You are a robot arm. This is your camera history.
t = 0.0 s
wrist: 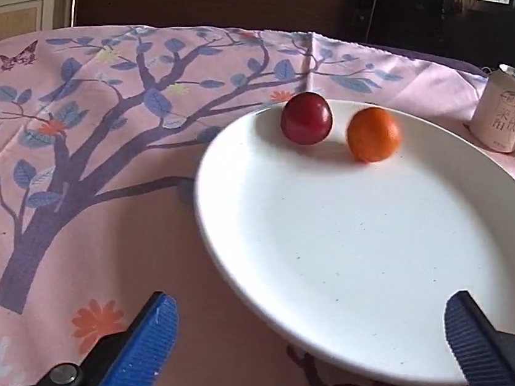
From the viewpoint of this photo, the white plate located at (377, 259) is twenty-four centimetres away.
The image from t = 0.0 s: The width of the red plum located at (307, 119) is four centimetres.
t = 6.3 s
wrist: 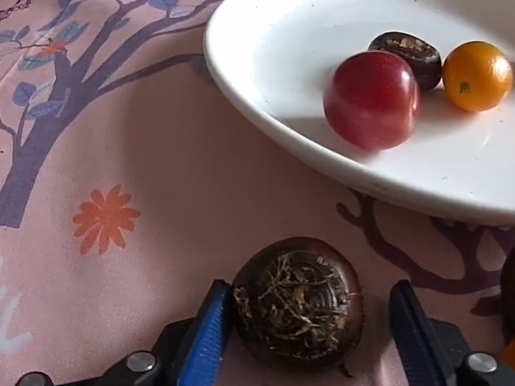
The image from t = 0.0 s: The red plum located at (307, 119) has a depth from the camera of twenty-eight centimetres.
